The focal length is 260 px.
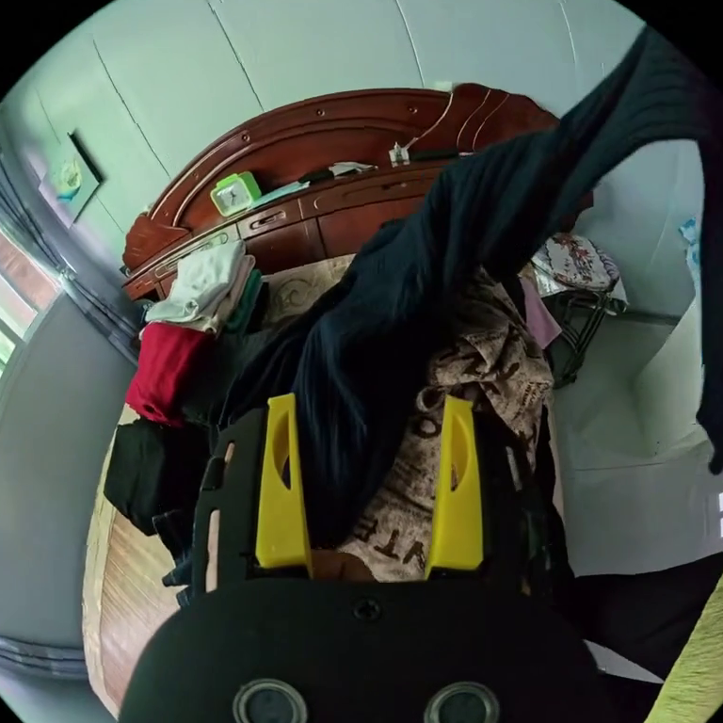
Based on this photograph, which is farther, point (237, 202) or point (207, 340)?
point (237, 202)

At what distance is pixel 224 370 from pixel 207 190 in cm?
112.3

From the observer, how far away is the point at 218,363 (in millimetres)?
858

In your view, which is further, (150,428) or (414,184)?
(414,184)

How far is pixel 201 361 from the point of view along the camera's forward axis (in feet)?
2.843

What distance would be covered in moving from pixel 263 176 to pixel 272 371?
4.159ft

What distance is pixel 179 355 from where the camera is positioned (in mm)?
834

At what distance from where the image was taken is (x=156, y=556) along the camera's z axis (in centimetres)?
62.6

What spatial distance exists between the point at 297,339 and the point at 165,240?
5.868 feet

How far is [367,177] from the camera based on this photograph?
3.347 ft

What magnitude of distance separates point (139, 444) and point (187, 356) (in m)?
0.379

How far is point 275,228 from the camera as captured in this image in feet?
4.049

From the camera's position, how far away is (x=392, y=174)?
993 millimetres

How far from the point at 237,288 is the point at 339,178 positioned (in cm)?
66.4

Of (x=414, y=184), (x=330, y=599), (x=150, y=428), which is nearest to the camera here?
(x=330, y=599)

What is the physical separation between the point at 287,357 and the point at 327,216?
0.990 m

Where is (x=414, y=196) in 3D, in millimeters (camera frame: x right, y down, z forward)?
(224, -730, 1042)

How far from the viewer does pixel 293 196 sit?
1117mm

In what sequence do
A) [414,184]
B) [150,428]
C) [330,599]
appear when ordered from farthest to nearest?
1. [414,184]
2. [150,428]
3. [330,599]

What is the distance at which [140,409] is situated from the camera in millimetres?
787

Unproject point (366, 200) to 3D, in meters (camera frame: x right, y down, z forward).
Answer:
(0.020, -0.727, 1.095)

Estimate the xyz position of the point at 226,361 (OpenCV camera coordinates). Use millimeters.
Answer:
(-465, -10, 851)

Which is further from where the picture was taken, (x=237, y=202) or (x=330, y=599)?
(x=237, y=202)
